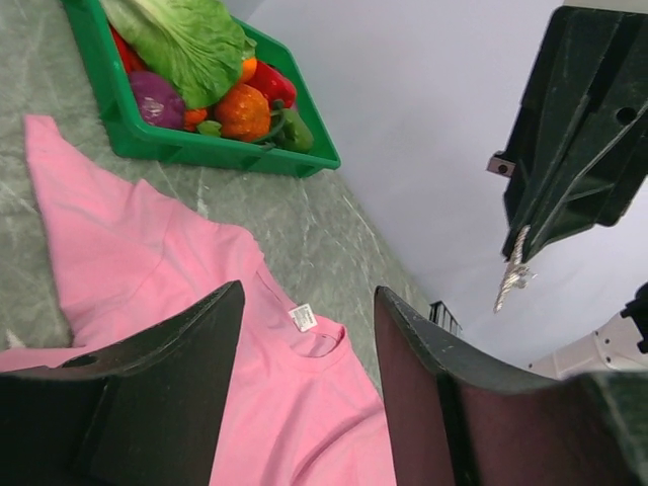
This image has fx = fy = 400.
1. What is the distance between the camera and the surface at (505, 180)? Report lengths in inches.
Around 29.0 in
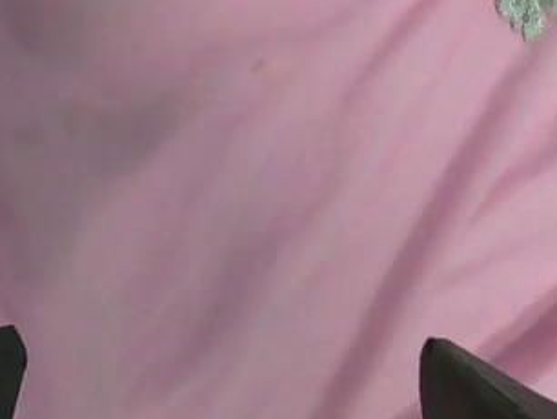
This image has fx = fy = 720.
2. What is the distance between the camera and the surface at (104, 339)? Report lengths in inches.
Around 8.7 in
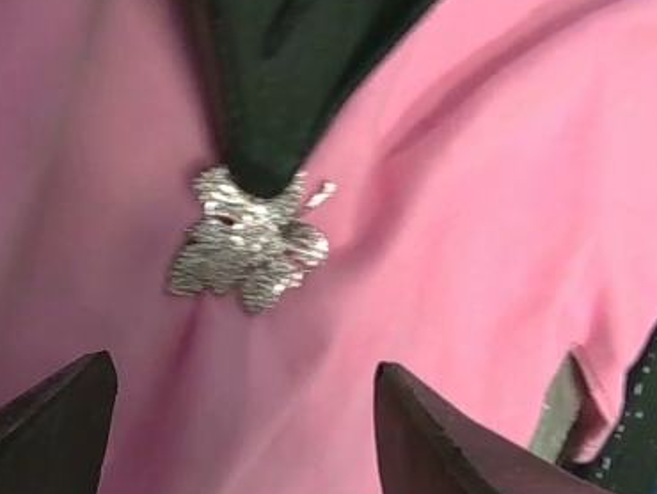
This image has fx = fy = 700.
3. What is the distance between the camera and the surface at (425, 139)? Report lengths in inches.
Around 8.1 in
